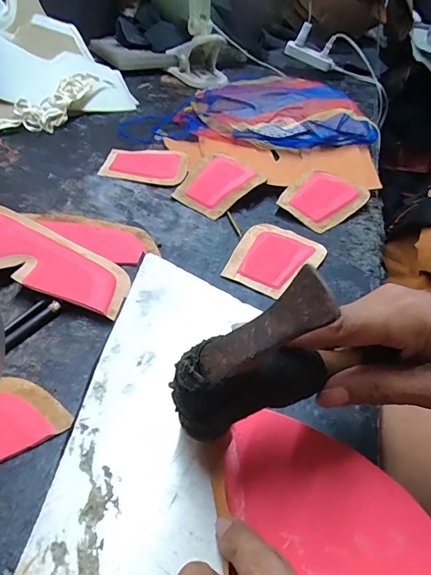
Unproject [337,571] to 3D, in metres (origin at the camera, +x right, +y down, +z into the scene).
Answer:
(0.057, 0.133, 0.189)

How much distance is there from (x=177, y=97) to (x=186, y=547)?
679mm

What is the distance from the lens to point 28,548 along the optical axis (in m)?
0.19

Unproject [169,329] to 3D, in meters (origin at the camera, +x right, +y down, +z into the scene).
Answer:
(-0.034, 0.031, 0.292)

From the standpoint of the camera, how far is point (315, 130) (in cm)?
56.6

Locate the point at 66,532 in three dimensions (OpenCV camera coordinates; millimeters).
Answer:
(-73, 119, 196)

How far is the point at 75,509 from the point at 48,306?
0.16 metres

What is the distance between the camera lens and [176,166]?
0.50 meters

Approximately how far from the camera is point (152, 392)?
25.5 centimetres

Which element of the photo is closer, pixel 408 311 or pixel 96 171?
pixel 408 311

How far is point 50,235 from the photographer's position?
0.38 metres

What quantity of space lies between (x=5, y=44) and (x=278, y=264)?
0.50m

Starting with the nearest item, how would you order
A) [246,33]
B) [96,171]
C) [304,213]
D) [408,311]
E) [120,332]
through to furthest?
[408,311] → [120,332] → [304,213] → [96,171] → [246,33]

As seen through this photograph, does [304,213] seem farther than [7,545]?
Yes

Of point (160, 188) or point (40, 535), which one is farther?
point (160, 188)

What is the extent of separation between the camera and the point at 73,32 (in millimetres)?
672

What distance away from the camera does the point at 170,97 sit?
2.267 feet

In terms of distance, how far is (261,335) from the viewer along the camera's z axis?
171mm

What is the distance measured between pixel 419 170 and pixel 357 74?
0.88 meters

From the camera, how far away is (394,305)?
0.20m

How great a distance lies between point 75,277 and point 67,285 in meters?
0.01

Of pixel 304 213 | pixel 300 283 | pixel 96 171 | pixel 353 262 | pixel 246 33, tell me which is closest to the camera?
pixel 300 283

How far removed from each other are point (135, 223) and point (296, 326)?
297 millimetres
